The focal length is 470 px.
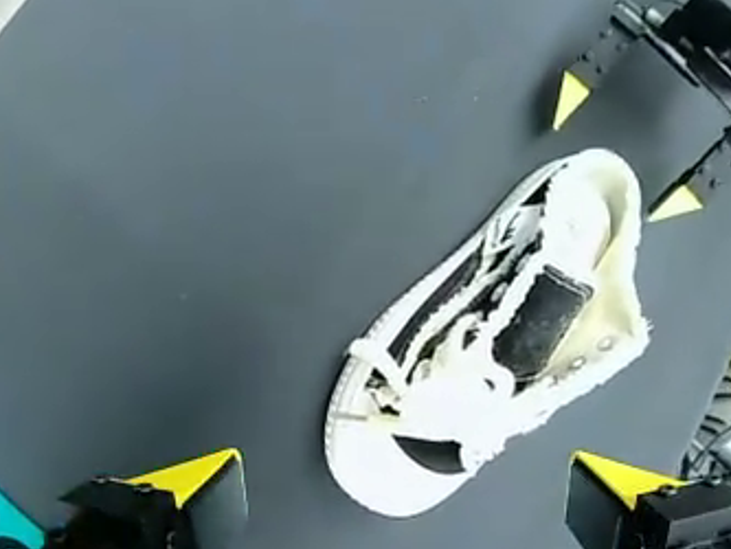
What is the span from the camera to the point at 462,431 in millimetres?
205

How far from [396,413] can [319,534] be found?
121 mm

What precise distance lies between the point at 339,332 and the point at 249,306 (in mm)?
58

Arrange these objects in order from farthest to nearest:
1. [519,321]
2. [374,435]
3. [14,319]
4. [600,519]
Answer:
1. [14,319]
2. [374,435]
3. [519,321]
4. [600,519]

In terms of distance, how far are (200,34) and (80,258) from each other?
176mm

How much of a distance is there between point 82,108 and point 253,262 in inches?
7.10

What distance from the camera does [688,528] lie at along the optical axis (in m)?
0.055

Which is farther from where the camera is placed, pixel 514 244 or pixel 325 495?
pixel 325 495

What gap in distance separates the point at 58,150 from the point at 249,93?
14.9cm

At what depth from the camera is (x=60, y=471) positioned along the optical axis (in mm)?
261

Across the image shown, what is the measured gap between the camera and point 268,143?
287mm

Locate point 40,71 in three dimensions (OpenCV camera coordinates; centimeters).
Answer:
(-26.2, -16.3, 27.7)

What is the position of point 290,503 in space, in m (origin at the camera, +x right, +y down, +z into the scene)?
(-0.051, 0.148, 0.274)

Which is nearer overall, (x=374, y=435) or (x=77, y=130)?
(x=374, y=435)

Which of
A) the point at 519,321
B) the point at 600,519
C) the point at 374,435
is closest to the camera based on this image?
the point at 600,519

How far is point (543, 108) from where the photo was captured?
0.304m

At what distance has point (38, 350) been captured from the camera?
26.6 centimetres

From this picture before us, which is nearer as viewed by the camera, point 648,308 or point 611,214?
point 611,214

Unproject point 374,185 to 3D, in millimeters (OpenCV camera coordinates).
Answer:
(5, -56, 291)

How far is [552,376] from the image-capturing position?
214mm

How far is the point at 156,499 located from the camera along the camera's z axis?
0.075 meters

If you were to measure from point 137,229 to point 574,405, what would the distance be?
1.049 feet

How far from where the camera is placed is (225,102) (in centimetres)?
28.7
